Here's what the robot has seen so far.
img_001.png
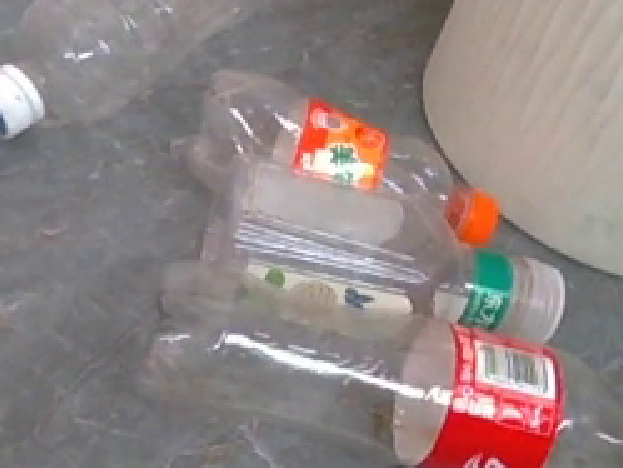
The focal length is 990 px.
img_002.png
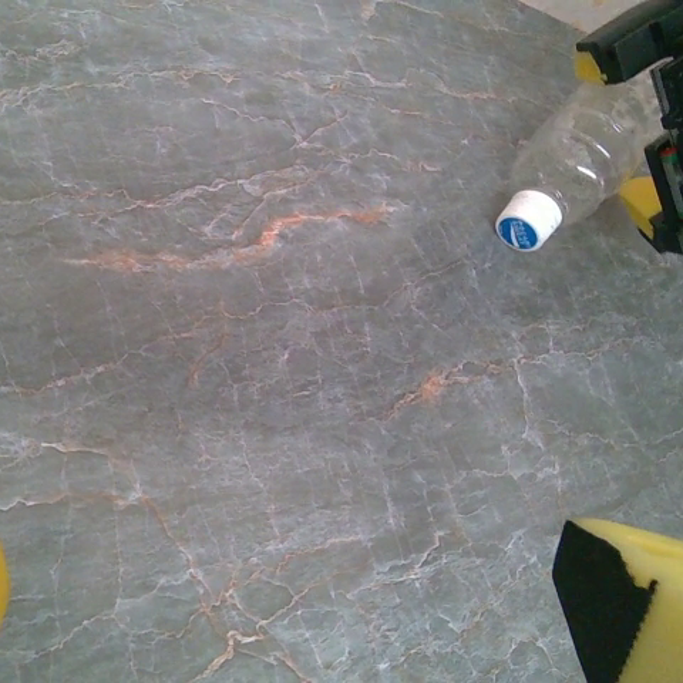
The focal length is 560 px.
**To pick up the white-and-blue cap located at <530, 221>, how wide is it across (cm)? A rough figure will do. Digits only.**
3

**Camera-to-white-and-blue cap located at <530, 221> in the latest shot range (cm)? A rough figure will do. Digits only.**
32

